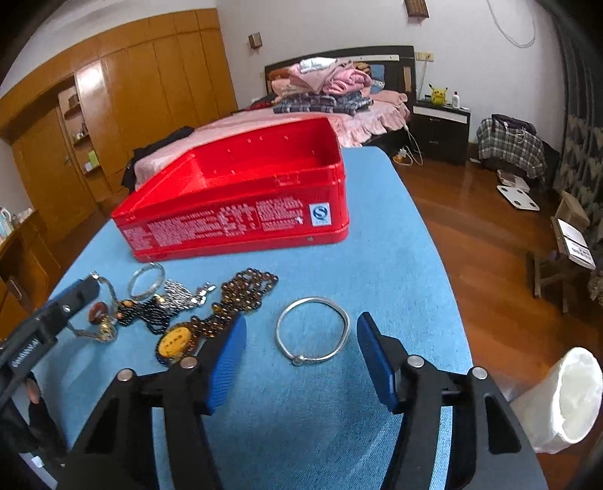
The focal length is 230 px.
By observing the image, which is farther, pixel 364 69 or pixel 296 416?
pixel 364 69

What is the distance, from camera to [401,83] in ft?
5.00

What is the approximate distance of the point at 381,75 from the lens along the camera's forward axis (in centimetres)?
152.9

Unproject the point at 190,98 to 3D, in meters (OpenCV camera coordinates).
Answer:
(-1.602, -2.299, 2.479)

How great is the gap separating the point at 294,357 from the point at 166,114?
3.52m

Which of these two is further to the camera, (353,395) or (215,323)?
(215,323)

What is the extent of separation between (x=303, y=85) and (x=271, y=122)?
0.35m

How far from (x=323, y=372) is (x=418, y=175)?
63.59 inches

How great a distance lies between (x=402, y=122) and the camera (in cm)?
150.9

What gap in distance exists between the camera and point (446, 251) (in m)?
0.84

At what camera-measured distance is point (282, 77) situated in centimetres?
146.3

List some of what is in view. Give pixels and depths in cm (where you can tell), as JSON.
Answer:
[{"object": "black bead bracelet", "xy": [147, 317]}, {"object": "thin silver bangle", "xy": [313, 328]}, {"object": "white bin", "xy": [562, 400]}, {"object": "yellow pendant", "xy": [226, 305], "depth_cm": 15.2}, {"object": "silver chain", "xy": [181, 290]}]

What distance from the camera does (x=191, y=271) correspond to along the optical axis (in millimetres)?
200

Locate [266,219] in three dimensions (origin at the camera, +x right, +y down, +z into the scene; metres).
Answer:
(-0.028, -0.030, 0.181)

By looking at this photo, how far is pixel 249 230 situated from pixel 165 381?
0.14 meters

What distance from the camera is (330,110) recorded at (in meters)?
1.12

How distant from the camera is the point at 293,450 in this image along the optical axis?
8.6 cm

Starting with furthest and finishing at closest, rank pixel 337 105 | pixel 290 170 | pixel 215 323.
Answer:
pixel 337 105 > pixel 290 170 > pixel 215 323
